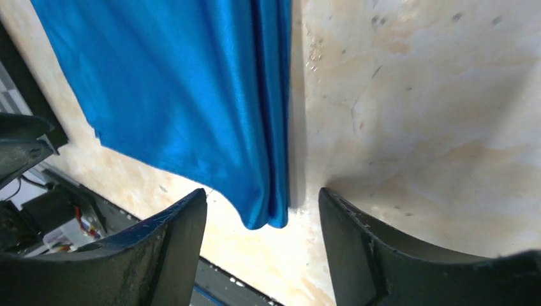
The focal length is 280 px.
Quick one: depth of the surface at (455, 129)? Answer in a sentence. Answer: From the lens, the surface at (455, 129) is about 10 cm away.
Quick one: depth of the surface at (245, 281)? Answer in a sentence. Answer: From the lens, the surface at (245, 281) is about 26 cm away.
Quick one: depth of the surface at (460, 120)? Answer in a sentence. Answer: From the lens, the surface at (460, 120) is about 10 cm away.
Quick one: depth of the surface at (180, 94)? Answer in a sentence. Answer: From the lens, the surface at (180, 94) is about 17 cm away.
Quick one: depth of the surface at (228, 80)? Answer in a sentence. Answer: From the lens, the surface at (228, 80) is about 13 cm away.
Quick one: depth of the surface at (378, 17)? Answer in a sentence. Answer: From the lens, the surface at (378, 17) is about 10 cm away.
